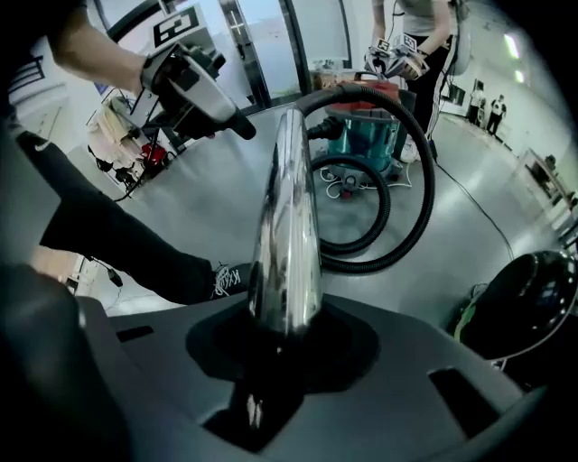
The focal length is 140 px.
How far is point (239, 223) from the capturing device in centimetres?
66.0

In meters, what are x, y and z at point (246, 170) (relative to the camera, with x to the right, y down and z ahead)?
(-0.283, -0.404, 0.926)

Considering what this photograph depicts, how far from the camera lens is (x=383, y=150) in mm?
426

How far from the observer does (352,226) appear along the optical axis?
52.2 cm

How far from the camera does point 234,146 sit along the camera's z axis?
127.2 cm

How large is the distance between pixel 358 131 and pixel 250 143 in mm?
1122

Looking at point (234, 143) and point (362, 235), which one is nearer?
point (362, 235)

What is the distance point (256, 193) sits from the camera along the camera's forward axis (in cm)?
75.5

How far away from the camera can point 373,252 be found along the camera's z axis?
0.449 metres

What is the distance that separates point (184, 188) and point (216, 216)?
68.2 cm

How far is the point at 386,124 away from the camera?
0.328 m

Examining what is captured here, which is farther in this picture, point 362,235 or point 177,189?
point 177,189

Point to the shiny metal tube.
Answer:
(290, 225)

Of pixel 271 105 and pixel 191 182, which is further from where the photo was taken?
pixel 271 105

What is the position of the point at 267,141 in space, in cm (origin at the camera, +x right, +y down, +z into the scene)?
(-16.2, -78.3, 113.7)

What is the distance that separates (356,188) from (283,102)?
2482mm

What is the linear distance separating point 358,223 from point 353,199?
0.421ft

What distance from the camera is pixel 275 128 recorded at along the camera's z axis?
4.232 ft
